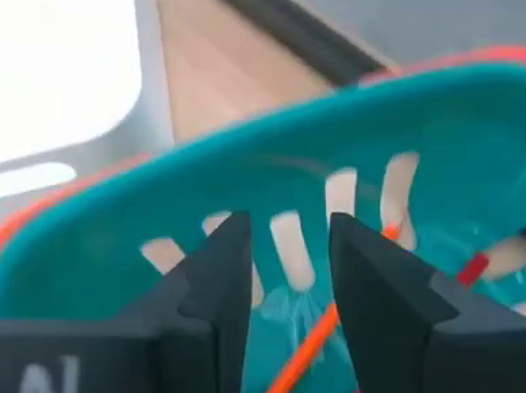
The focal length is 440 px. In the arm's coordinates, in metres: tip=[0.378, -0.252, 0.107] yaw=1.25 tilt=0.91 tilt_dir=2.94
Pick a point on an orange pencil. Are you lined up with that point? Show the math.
Orange pencil: at (313, 338)
Going straight down, the gripper lands at: (308, 329)
Offset right in the picture ≈ 0.002 m
Offset up in the picture ≈ -0.005 m
Picture right, in the arm's axes = (cos(yaw), sin(yaw)) = (cos(1.25), sin(1.25)) = (0.315, 0.949)
Picture up, in the arm's axes = (-sin(yaw), cos(yaw)) = (-0.949, 0.315)
Move = offset right · picture right + offset up · picture up = 0.002 · (0.315, 0.949) + (-0.005) · (-0.949, 0.315) = (0.005, 0.000) m
New position = tip + move = (0.378, -0.252) + (0.005, 0.000) = (0.383, -0.252) m
Distance to move = √(0.005² + 0.000²) = 0.005 m
Lined up (within 0.02 m)? 0.005 < 0.02, so yes
